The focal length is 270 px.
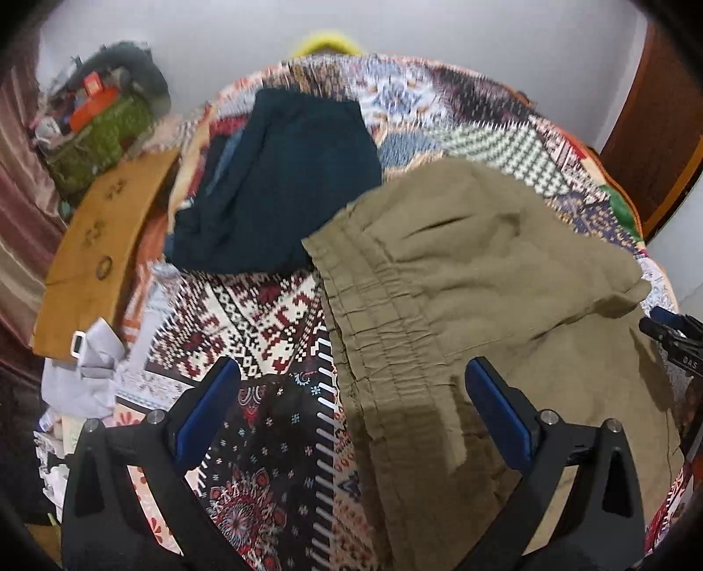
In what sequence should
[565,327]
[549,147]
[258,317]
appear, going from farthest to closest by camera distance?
[549,147], [258,317], [565,327]

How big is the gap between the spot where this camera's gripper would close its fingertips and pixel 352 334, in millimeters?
24

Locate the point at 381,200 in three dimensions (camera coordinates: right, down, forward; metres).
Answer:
(0.025, -0.074, 0.234)

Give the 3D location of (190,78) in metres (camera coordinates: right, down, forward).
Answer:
(-0.840, -1.057, 0.893)

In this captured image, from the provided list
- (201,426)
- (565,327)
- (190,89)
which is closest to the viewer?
(201,426)

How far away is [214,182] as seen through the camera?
1.009 feet

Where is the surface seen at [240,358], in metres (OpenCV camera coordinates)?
(-0.101, 0.067, 0.221)

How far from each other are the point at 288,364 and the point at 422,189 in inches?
7.47

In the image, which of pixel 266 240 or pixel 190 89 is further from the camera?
pixel 190 89

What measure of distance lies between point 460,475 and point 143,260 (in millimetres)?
512

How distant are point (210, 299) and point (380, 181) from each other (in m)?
0.237

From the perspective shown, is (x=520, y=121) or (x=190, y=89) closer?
(x=520, y=121)

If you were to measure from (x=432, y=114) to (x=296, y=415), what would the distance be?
54.2 cm

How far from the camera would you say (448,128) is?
0.415m

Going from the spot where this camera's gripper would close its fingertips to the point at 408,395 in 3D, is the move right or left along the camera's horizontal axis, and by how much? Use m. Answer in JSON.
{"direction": "right", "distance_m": 0.028}

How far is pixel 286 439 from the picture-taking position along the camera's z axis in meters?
0.142

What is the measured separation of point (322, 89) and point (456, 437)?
1.959 feet

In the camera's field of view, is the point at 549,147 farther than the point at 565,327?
Yes

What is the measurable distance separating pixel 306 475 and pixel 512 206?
0.265 m

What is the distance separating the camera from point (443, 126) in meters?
0.424

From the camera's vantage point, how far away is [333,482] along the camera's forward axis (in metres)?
0.114

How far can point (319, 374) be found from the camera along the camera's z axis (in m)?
0.163

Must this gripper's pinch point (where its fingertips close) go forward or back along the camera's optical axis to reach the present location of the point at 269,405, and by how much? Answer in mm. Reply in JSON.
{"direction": "forward", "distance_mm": 33}

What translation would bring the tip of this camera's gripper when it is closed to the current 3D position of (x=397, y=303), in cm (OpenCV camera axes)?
(2.7, -2.2, 3.2)

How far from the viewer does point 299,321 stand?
228mm

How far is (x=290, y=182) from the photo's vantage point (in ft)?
0.984

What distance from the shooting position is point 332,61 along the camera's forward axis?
0.482 meters
